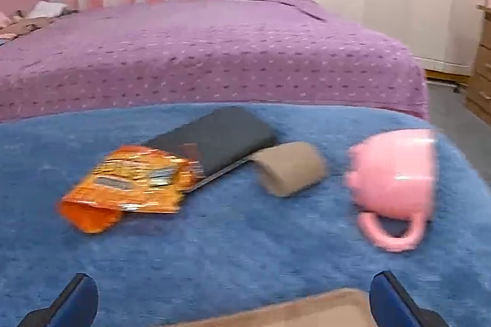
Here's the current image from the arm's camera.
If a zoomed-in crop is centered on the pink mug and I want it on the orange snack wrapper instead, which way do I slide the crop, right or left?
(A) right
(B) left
(B)
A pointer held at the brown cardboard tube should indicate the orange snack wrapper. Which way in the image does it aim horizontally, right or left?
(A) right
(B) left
(B)
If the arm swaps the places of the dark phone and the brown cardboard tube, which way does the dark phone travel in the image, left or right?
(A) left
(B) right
(B)
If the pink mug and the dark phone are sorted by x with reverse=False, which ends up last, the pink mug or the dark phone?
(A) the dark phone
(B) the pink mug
(B)
